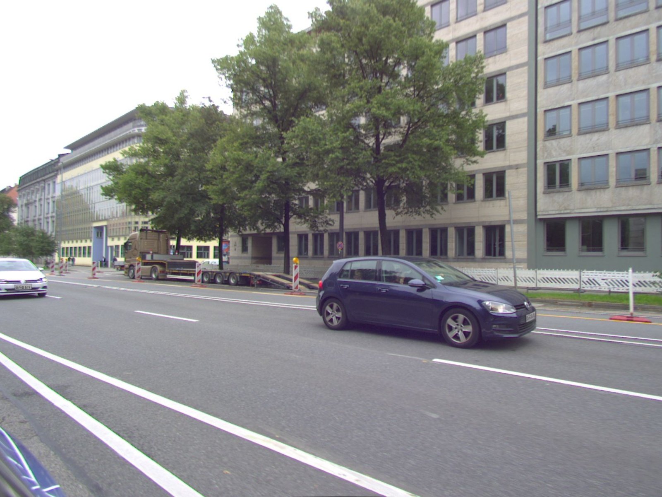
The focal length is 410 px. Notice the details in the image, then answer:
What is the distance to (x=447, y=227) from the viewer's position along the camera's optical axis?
27.9 meters

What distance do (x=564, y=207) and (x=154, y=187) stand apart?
31.8 metres

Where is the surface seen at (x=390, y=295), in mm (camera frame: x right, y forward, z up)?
(1048, 7203, -805)

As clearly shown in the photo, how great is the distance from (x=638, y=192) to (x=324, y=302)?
20328 mm

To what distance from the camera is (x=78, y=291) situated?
58.1 ft

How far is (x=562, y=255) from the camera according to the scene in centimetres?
2320

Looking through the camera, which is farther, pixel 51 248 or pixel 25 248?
pixel 25 248

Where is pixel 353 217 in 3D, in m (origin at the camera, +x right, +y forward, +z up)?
(1.90, 33.46, 2.45)

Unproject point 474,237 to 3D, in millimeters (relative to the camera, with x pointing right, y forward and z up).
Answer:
(10671, 30242, 825)

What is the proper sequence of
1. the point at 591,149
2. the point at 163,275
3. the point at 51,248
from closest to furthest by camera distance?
the point at 591,149 → the point at 163,275 → the point at 51,248

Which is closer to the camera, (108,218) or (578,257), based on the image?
(578,257)

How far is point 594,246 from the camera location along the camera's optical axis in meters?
27.2

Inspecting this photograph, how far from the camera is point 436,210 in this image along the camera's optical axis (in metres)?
24.6

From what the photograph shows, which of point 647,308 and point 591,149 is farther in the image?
point 591,149

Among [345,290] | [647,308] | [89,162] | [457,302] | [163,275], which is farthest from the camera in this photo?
[89,162]

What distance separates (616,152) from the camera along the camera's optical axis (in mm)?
21225

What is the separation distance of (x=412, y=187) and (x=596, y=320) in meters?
15.4

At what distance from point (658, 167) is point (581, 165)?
11.4ft

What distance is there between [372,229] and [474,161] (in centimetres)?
995

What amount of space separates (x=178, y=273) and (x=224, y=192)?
6.95 meters

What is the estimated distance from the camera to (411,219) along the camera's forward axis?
29656 mm

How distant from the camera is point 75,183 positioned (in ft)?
264

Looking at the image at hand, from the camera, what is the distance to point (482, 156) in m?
24.0
